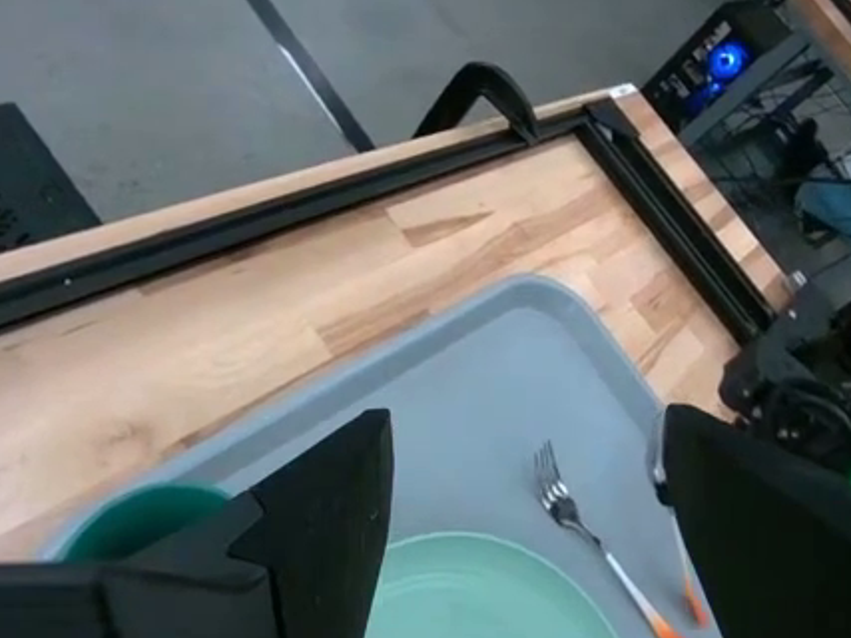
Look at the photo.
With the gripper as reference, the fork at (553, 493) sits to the right.
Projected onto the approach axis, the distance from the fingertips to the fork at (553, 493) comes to 30.8 centimetres.
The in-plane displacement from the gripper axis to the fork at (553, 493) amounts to 5.1 centimetres right and 22.4 centimetres down.
